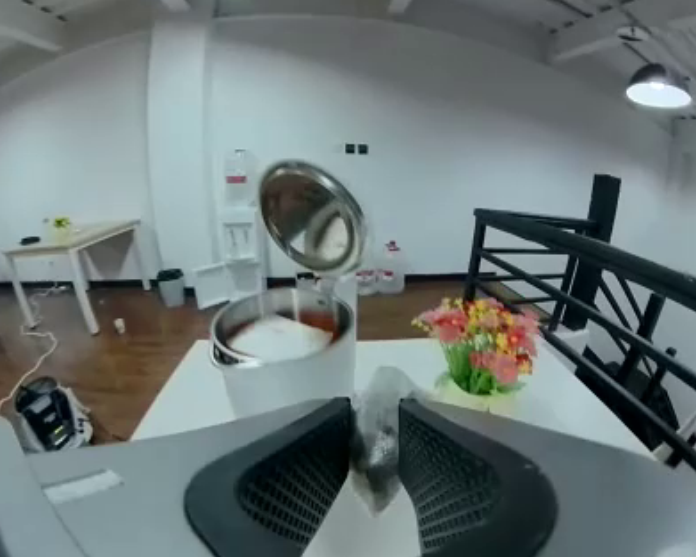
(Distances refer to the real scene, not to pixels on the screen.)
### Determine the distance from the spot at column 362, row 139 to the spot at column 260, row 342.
2.49 m

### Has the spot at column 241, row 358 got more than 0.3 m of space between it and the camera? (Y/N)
N

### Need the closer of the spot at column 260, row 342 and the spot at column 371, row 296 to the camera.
the spot at column 260, row 342

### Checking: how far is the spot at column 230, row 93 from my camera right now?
2.08 m

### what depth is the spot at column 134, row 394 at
1.32 m

